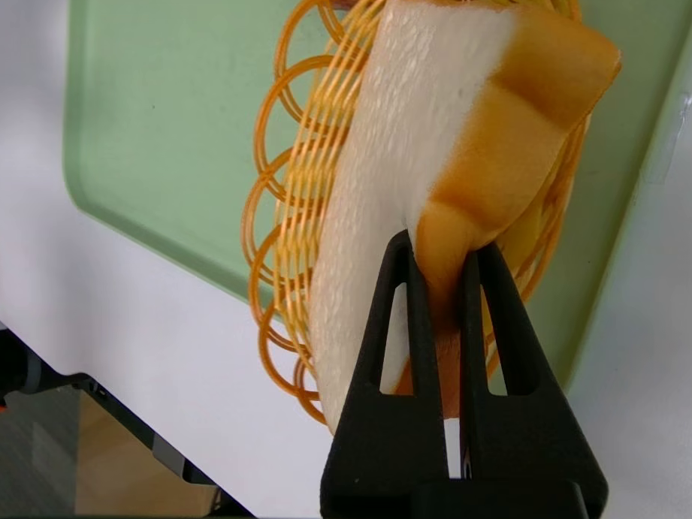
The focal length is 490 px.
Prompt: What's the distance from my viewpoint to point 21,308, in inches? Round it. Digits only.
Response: 19

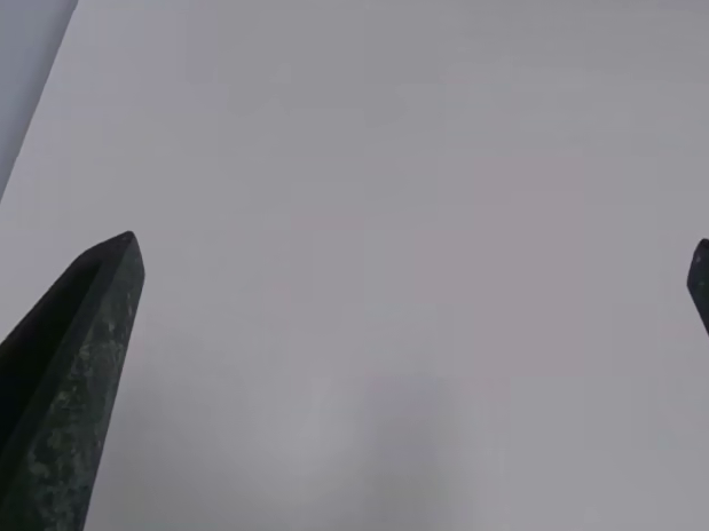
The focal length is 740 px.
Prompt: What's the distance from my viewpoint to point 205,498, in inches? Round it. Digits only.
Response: 11

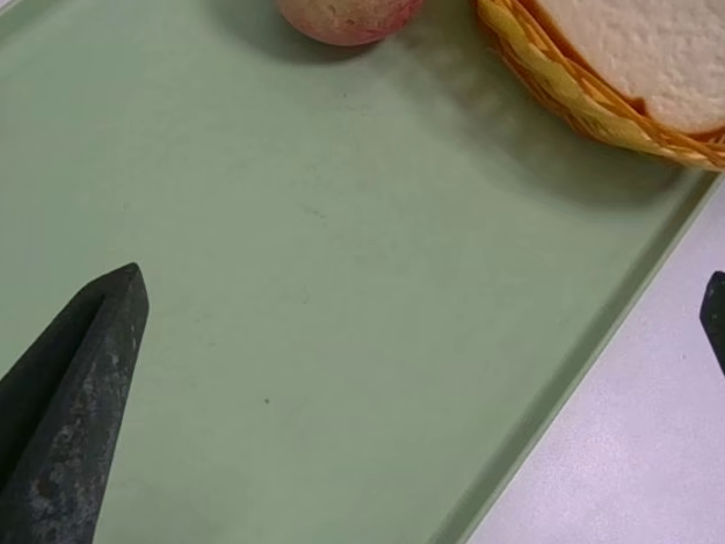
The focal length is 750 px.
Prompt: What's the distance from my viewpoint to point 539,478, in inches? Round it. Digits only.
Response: 11

